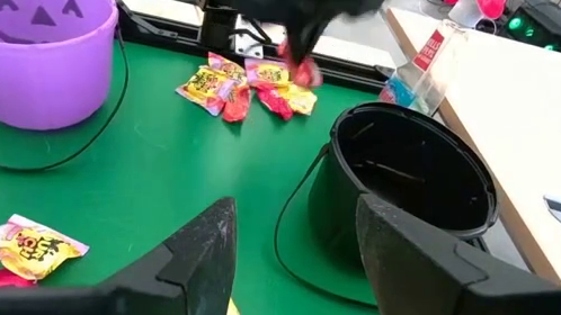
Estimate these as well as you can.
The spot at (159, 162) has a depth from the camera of forty-four centimetres.
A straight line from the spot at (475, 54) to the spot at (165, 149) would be eighty-four centimetres long.
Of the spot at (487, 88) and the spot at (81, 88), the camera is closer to the spot at (81, 88).
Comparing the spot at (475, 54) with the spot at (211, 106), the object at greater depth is the spot at (475, 54).
